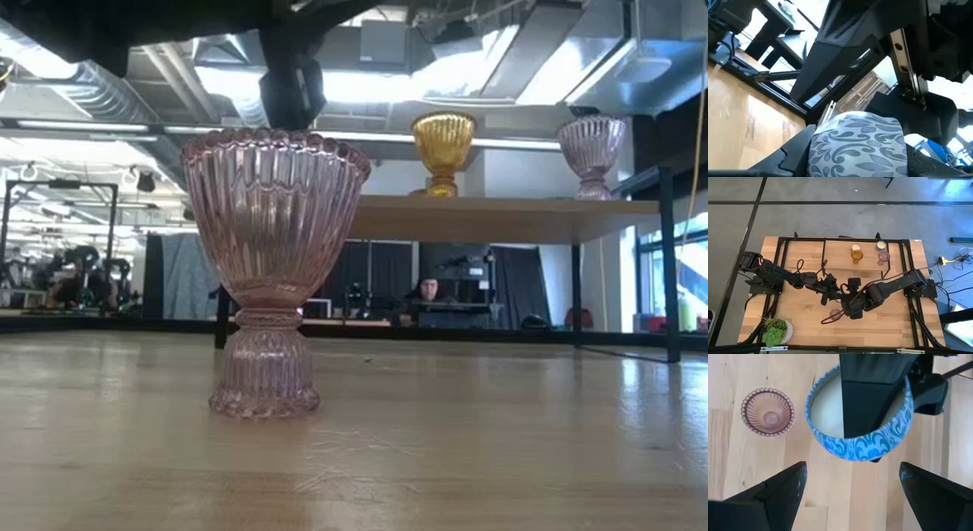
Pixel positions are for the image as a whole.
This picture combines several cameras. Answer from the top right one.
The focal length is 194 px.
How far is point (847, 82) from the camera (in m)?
0.581
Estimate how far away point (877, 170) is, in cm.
6.4
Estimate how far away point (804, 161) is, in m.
0.072
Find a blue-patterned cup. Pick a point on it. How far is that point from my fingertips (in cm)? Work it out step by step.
Where the fingertips would meet: pixel (841, 133), depth ≈ 11.0 cm
Blue-patterned cup: pixel (857, 154), depth ≈ 6.8 cm
Ahead = object depth - fingertip depth = 6.8 - 11.0 = -4.2 cm
Right of the fingertips ≈ 0.2 cm
Down from the fingertips ≈ 0.0 cm
Distance = √(ahead² + right² + down²) = √((-4.2)² + 0.2² + 0.0²) = 4.2 cm
